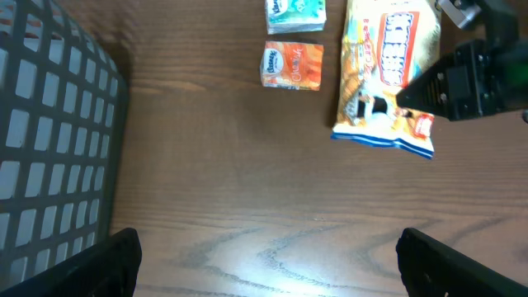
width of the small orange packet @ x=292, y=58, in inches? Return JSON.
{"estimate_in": 2.9}
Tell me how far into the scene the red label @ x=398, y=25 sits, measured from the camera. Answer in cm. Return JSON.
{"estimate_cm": 32.4}
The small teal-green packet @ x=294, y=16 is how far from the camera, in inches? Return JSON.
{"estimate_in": 13.1}
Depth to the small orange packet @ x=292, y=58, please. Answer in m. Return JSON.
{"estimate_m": 0.328}
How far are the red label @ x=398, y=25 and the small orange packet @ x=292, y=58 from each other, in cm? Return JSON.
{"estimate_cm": 13.6}
